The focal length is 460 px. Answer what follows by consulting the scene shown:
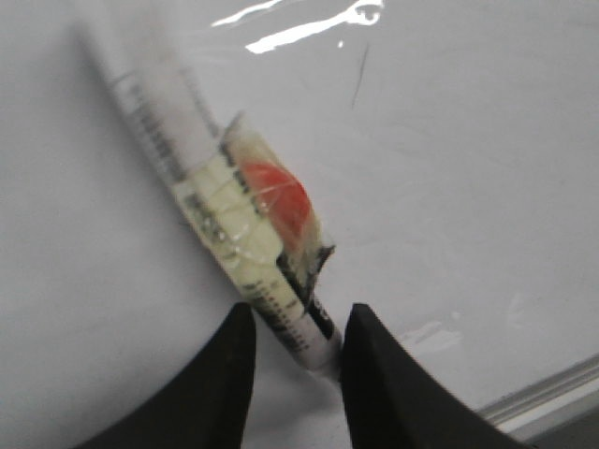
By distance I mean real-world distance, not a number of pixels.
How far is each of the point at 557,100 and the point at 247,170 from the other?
99 millimetres

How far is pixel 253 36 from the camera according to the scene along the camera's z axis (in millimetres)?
118

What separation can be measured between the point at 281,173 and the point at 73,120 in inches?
2.10

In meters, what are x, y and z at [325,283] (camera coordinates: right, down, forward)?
(0.008, 0.024, 0.142)

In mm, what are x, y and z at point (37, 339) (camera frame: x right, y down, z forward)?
(-73, 37, 129)

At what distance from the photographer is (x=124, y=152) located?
119 mm

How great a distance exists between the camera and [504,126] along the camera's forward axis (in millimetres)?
140

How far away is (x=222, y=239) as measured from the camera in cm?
9.9

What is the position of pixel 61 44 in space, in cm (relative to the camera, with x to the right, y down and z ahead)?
(-5.7, -3.8, 11.1)

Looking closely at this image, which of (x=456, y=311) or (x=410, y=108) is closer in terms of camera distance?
(x=410, y=108)

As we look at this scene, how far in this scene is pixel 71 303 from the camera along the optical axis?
0.128 m

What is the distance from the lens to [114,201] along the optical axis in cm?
12.2

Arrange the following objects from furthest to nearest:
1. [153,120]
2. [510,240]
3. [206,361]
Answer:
[510,240] → [153,120] → [206,361]

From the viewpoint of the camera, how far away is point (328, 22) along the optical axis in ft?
0.397

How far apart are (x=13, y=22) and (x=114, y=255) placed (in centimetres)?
6.1

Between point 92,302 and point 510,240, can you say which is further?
point 510,240

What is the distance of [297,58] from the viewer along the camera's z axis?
122mm

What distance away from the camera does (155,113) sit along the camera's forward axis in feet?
0.357

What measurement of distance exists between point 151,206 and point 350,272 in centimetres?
6.2

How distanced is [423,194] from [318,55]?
0.170ft

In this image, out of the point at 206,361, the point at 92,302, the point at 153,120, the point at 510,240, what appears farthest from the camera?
the point at 510,240

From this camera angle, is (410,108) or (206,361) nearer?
(206,361)

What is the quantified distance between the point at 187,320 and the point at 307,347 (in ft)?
0.128
